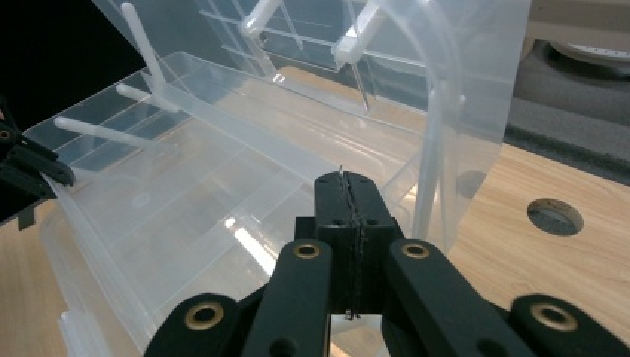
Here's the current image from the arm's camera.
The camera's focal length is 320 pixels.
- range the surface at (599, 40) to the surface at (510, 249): 113.8 centimeters
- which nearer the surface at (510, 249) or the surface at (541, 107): The surface at (510, 249)
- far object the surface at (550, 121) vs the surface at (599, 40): The surface at (550, 121)
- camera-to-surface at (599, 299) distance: 27.6 centimeters
